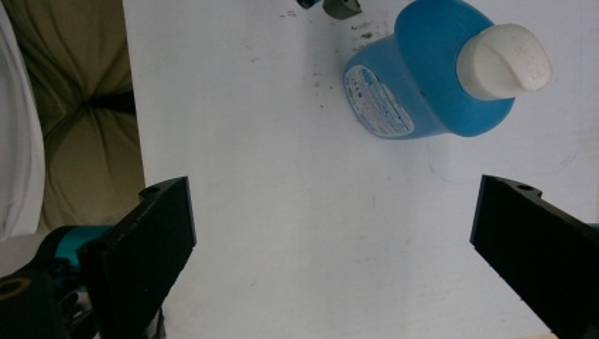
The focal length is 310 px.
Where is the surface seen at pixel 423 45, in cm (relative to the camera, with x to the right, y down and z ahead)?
(6.5, -6.5, 16.1)

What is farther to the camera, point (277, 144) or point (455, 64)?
point (277, 144)

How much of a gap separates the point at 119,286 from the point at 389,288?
0.34 meters

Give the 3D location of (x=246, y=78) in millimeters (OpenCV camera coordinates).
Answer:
(-53, -92, 311)

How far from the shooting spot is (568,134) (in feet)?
1.13

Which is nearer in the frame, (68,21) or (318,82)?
(318,82)

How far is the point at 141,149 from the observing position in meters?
0.31

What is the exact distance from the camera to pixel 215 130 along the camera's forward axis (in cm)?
31.4

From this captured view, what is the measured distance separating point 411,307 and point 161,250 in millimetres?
346

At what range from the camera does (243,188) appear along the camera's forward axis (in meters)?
0.32

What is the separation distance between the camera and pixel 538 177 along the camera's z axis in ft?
1.14

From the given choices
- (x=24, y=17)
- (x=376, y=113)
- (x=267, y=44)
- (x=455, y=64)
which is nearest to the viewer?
(x=455, y=64)

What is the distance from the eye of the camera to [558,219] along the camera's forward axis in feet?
0.22

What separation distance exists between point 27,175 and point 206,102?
0.27 m

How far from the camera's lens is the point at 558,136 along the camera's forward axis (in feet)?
1.12

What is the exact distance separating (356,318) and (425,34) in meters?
0.30

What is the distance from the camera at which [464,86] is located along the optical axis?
0.501 feet
